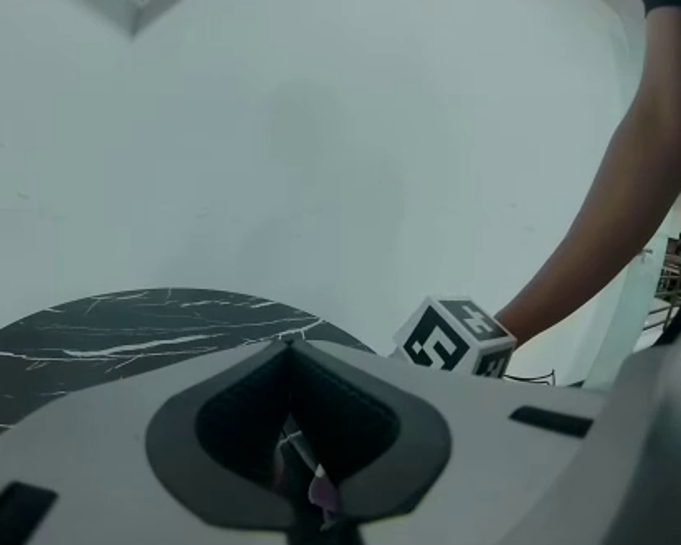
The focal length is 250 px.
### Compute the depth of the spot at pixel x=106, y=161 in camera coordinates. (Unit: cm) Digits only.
58.1

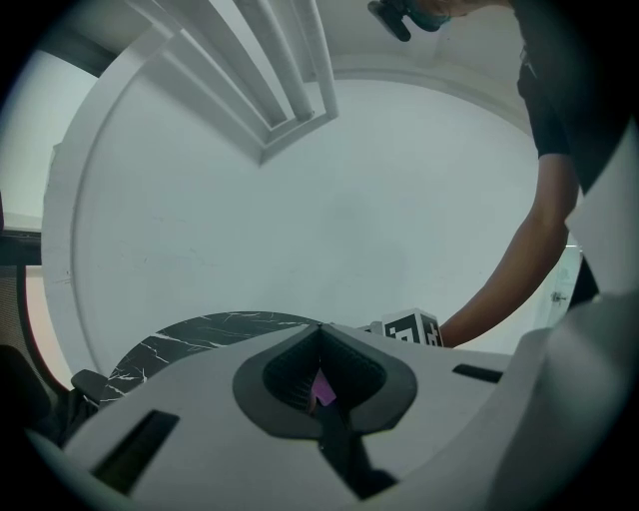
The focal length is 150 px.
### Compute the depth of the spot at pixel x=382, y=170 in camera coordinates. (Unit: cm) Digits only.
74.5

